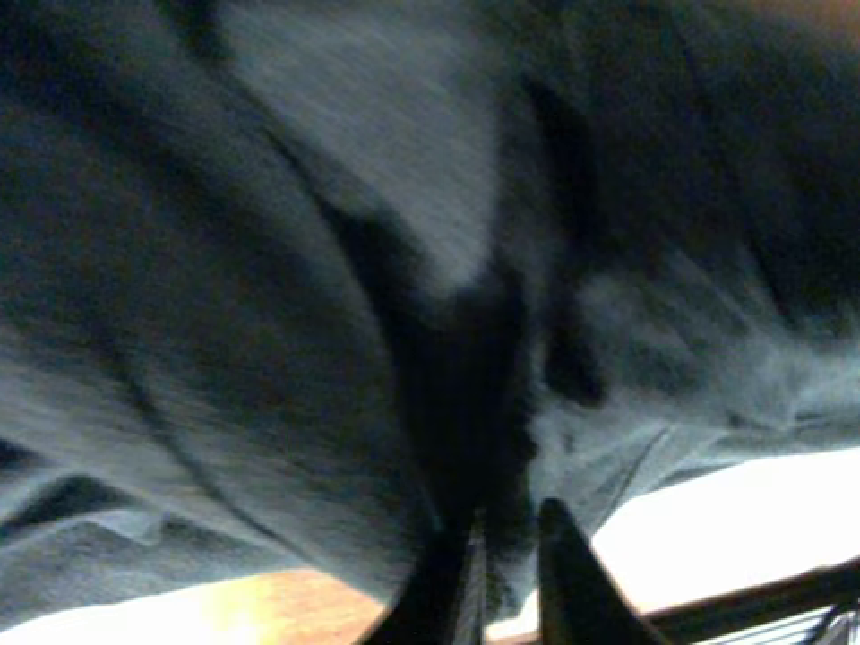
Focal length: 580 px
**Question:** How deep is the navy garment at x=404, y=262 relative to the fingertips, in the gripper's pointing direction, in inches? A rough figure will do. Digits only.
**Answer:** 2

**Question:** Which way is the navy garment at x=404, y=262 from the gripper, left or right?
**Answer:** left

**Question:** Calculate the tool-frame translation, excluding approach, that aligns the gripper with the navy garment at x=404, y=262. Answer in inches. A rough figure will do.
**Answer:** 1 to the left, then 1 up

